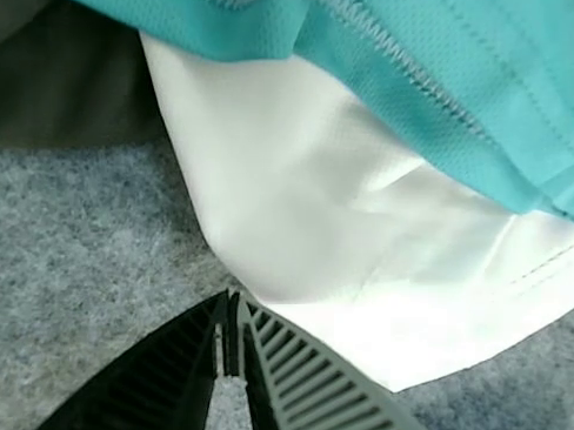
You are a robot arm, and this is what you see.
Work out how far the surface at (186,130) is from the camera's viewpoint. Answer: 11.4 cm.
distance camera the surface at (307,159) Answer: 12.1 cm.
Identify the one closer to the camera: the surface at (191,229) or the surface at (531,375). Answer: The surface at (191,229).
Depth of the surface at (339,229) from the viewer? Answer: 12.5 cm.
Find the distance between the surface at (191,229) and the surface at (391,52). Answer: 6.0 cm.
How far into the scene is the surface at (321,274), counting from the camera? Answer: 12.4 cm.
